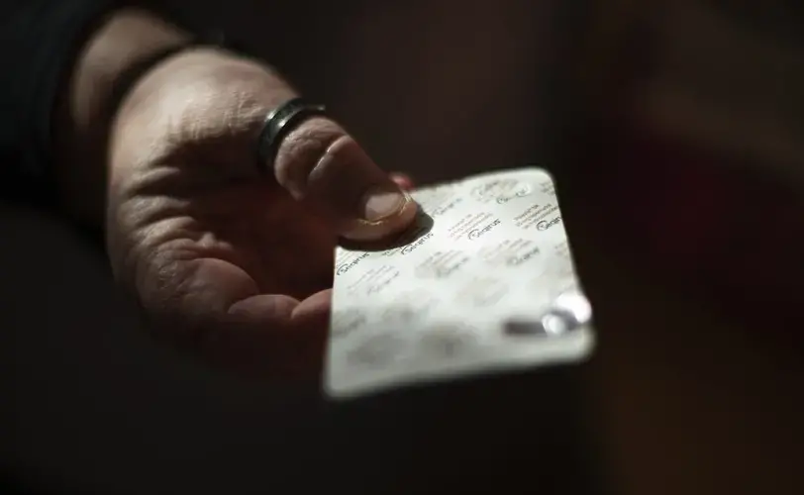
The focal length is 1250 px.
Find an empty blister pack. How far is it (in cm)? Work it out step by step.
Pixel: (460, 289)
Edges: (326, 356), (565, 240)
Apparent size = sqrt((565 - 326)^2 + (356 - 240)^2) = 266 px
True size: about 6.3 cm
Depth = focal length * true size / apparent size = 1250 * 6.3 / 266 = 29.6 cm
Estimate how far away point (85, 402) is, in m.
0.418
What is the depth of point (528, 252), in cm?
30.3
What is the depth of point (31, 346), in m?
0.420
